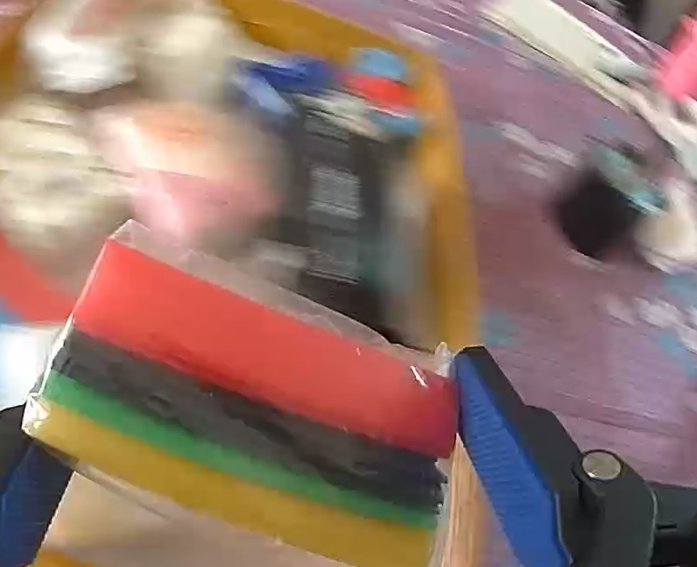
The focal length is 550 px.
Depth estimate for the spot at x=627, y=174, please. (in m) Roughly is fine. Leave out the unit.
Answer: 0.32
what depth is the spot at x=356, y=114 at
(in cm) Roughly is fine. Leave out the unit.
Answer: 28
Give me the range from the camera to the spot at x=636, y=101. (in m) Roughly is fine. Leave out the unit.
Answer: 0.54
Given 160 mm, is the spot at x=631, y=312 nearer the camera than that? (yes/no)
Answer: no
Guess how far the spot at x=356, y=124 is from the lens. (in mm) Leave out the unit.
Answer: 276
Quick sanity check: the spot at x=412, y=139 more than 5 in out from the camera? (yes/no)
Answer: yes
